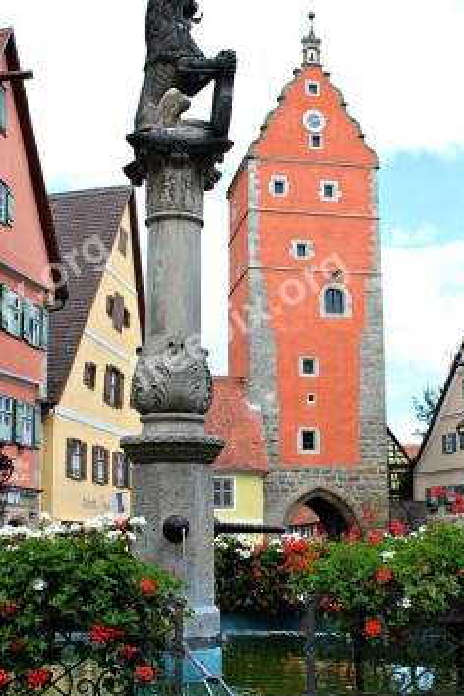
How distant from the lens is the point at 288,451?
41962 mm

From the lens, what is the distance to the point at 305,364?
140 ft

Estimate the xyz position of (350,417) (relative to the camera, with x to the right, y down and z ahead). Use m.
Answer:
(4.70, 2.76, 42.82)

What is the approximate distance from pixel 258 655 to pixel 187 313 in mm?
2724

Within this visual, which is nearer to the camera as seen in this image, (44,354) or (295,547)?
(295,547)

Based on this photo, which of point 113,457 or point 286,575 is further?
point 113,457

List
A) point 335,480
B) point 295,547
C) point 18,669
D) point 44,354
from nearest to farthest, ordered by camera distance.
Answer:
point 18,669, point 295,547, point 44,354, point 335,480

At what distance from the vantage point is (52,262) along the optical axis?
2580 centimetres

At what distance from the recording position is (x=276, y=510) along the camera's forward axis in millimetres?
41505

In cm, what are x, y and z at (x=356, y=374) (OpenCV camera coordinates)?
(496, 105, 4305)

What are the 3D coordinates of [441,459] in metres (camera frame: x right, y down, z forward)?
(8.96, 4.75, 46.16)

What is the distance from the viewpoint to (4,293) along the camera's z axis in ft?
75.0

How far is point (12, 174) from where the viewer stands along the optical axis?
2371 centimetres

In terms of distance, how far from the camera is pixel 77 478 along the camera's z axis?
85.5 feet

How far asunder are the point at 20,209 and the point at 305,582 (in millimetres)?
20552

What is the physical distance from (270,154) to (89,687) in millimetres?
40843

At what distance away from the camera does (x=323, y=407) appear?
140 ft

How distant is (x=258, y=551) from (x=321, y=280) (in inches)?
1381

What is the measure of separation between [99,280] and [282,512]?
16764mm

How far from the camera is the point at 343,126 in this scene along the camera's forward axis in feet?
148

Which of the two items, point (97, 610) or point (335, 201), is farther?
point (335, 201)

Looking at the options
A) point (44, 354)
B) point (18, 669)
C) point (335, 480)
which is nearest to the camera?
point (18, 669)

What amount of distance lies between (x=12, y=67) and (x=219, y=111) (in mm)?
17477
